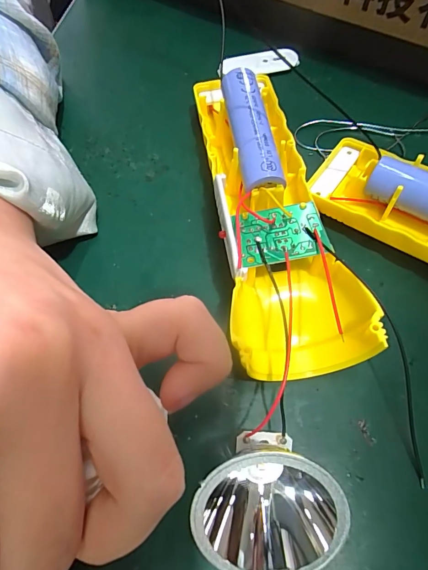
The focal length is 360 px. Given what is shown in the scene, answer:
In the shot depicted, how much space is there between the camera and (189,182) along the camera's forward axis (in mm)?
188

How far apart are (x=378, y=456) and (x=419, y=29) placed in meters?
0.212

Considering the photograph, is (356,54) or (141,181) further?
(356,54)

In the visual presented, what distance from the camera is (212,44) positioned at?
0.234 meters

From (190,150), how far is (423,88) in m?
0.140

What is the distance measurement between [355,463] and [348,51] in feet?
0.735

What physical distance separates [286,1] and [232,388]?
0.755 ft

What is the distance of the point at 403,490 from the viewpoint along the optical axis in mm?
124

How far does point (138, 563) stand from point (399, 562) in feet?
0.281

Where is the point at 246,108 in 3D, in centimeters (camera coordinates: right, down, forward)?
(1.4, -7.9, 16.0)

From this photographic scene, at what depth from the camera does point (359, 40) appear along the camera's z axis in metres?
0.208

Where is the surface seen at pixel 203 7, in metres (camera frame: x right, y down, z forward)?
(-0.008, -0.196, 0.251)

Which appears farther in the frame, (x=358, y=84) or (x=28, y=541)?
(x=358, y=84)

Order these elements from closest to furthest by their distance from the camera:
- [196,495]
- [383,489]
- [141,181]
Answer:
[196,495], [383,489], [141,181]

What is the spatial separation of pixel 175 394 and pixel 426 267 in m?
0.127

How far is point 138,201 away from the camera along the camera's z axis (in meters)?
0.184

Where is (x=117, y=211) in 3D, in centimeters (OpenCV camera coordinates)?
(-5.0, -3.8, 18.3)

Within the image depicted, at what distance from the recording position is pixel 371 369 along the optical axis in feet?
0.471

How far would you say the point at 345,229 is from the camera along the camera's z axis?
0.559 feet

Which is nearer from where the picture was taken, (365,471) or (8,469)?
(8,469)

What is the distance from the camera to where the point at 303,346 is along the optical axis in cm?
14.5

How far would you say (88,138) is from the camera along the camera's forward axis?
20.3 cm

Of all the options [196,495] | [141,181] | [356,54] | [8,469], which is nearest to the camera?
[8,469]
